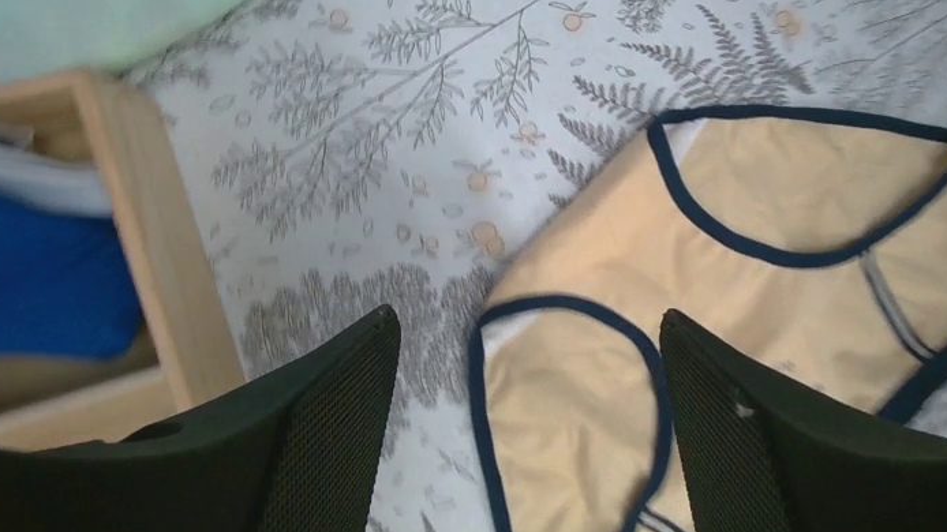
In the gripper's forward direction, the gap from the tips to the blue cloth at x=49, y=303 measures 34 mm.
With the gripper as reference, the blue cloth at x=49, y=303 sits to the left.
